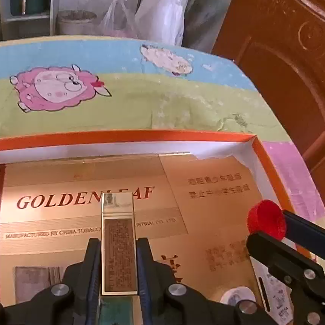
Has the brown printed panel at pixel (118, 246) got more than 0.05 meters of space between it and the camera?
Yes.
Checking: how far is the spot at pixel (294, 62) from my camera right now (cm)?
55.8 centimeters.
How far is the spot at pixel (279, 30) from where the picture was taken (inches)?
22.8 inches.
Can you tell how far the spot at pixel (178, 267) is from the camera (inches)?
6.3 inches.
